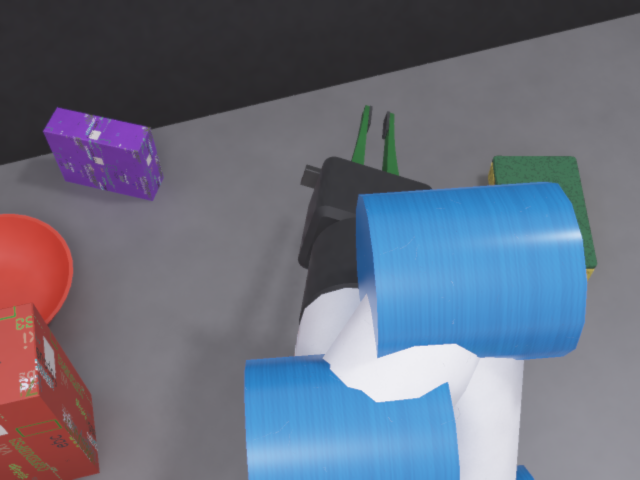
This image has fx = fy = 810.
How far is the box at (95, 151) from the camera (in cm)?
67.7
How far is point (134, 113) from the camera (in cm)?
96.2
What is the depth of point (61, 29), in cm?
83.2
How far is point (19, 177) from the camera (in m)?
0.743
